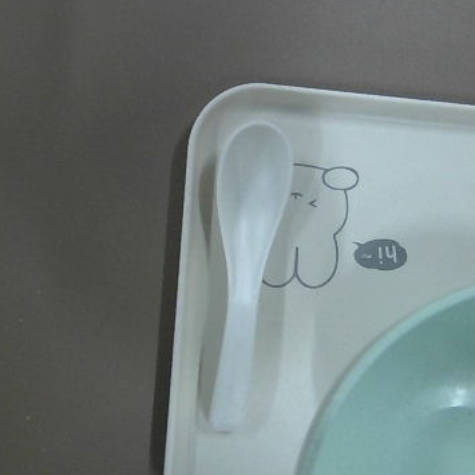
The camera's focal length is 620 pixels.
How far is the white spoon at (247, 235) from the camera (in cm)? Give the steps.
True size: about 14.4 cm
Edge pixels: (230, 430), (258, 122)
Size in pixels = sqrt((258 - 230)^2 + (430 - 122)^2) = 309 px
Depth = focal length * true size / size in pixels = 620 * 14.4 / 309 = 28.9 cm
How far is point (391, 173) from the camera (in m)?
0.322
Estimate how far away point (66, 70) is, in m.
0.295
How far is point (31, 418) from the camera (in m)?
0.286
